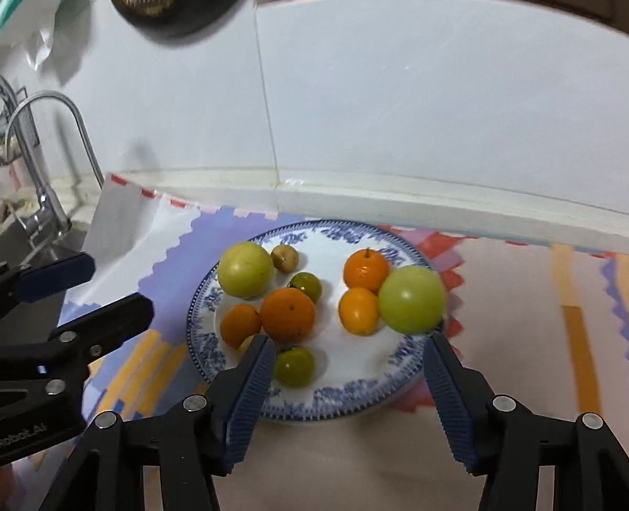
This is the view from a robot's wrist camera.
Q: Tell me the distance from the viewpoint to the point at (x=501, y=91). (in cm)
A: About 21.8 cm
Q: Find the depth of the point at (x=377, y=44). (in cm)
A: About 23.5 cm
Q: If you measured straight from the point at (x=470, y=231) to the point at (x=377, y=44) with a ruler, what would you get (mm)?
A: About 204 mm
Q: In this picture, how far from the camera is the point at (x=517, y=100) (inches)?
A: About 8.5 in
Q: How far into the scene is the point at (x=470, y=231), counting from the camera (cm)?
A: About 30.1 cm
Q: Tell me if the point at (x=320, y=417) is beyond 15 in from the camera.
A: No
